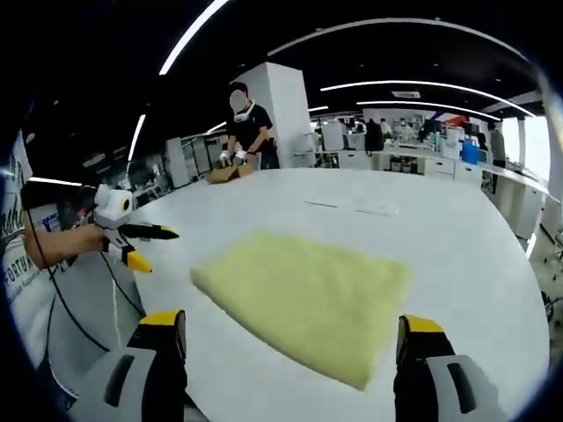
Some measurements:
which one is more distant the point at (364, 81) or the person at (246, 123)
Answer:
The point at (364, 81).
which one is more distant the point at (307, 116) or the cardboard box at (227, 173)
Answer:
The point at (307, 116).
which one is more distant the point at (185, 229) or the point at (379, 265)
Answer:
The point at (185, 229).
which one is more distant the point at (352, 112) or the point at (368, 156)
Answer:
The point at (352, 112).
